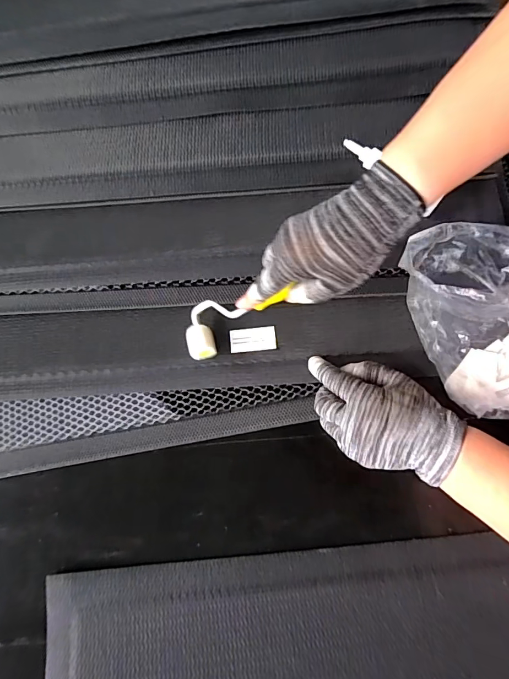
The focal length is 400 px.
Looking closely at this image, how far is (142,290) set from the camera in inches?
18.14

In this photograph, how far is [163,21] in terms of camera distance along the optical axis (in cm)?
47.0

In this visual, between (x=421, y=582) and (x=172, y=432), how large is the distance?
0.928 ft

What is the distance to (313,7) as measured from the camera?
1.520 feet

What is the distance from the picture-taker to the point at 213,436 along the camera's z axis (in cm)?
43.4

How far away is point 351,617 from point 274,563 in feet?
0.271

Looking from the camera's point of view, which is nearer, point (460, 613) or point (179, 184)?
point (460, 613)

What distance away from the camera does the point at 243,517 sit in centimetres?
41.5

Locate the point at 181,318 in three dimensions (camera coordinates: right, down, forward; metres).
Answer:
(-0.083, -0.024, 0.454)

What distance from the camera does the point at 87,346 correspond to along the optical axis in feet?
1.491

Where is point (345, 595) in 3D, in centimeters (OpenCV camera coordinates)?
(8.6, 24.1, 37.5)

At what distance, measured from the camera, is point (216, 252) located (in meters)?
0.454

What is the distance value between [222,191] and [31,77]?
0.275m

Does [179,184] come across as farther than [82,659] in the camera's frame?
Yes

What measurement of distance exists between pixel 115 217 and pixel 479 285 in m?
0.417

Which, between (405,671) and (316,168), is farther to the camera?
(316,168)

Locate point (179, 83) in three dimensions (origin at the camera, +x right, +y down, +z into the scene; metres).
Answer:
(-0.090, -0.307, 0.478)

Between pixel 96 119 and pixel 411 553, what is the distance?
59.2cm

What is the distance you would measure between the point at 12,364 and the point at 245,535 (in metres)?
0.320

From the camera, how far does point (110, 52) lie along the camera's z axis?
48.3 cm

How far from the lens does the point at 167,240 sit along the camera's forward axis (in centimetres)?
46.2
